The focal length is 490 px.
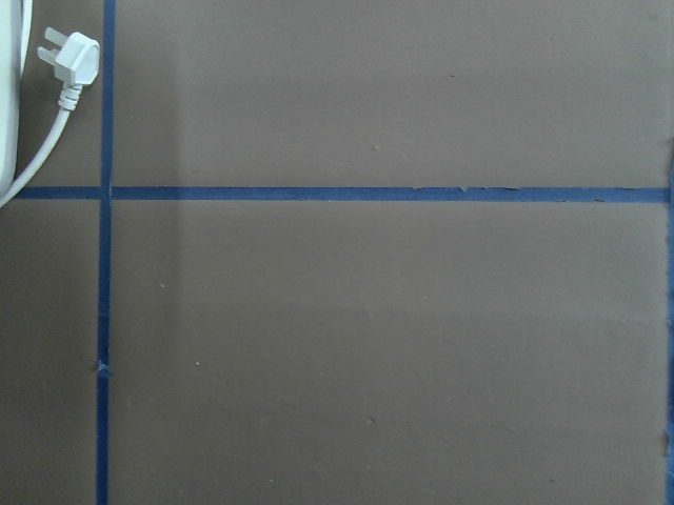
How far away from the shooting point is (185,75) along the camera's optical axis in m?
0.370

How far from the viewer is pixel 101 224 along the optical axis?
1.241 ft

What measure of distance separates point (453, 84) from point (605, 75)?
0.324 ft

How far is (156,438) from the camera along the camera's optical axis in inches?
14.52

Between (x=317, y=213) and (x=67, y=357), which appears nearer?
(x=317, y=213)

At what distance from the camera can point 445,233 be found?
33.9 centimetres

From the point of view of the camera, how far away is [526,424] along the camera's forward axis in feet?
1.079

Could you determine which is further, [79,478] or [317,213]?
[79,478]

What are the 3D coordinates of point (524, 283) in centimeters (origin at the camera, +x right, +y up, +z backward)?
(12.6, -1.9, -33.1)

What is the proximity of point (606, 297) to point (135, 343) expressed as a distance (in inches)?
13.26

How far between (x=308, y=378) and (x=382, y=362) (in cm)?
5.5

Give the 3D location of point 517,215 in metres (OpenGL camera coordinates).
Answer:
(0.122, 0.027, -0.332)

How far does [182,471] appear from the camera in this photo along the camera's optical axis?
14.37 inches

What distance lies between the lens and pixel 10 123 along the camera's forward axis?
366mm

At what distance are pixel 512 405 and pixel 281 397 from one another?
0.160 metres

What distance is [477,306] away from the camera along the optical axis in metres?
0.335

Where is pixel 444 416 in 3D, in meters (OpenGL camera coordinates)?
(0.074, -0.111, -0.337)

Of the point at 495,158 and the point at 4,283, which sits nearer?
the point at 495,158

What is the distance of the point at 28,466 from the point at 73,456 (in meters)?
0.040

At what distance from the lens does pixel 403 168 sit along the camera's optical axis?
0.345 m

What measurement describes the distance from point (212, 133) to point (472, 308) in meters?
0.228
